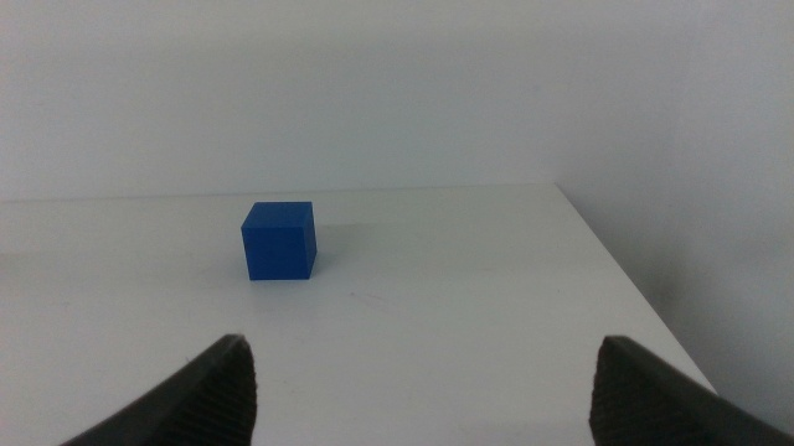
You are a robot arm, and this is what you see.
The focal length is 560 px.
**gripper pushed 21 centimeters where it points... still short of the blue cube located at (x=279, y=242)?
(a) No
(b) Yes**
b

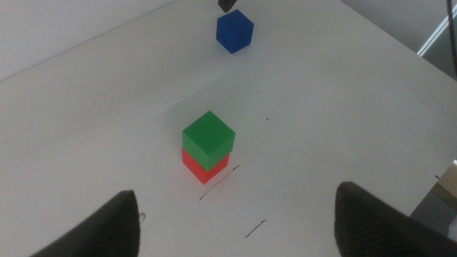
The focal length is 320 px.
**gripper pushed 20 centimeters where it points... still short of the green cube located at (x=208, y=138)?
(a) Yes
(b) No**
a

